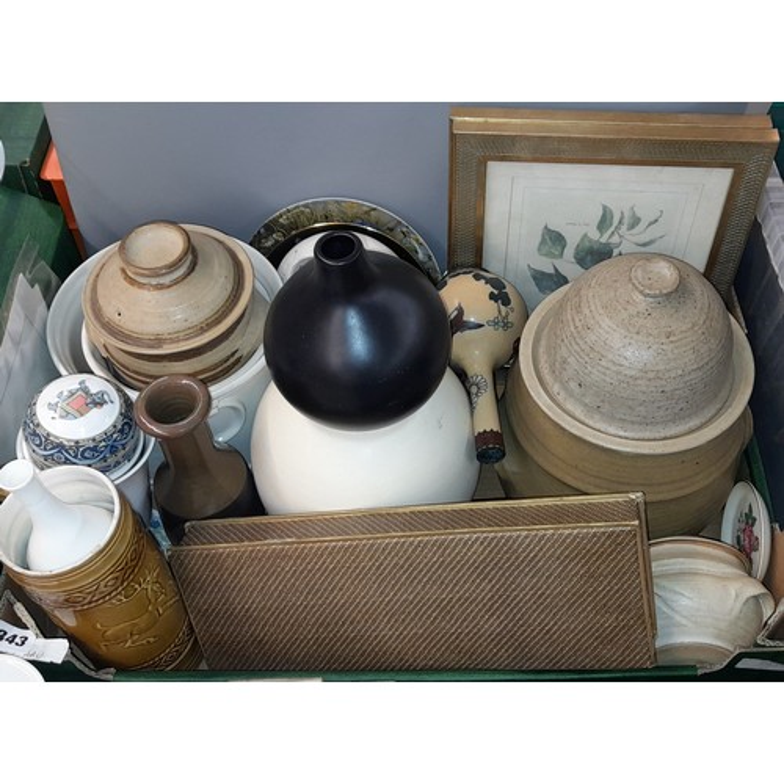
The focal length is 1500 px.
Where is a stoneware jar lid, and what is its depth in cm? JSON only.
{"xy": [638, 348], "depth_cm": 119.7}
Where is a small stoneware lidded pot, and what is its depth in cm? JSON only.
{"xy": [173, 304], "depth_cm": 127.0}
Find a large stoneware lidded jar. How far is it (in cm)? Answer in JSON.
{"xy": [632, 392], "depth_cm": 121.5}
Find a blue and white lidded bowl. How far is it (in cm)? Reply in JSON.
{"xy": [82, 424], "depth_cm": 123.2}
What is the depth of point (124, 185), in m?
1.40
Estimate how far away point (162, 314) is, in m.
1.27
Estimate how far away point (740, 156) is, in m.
1.30
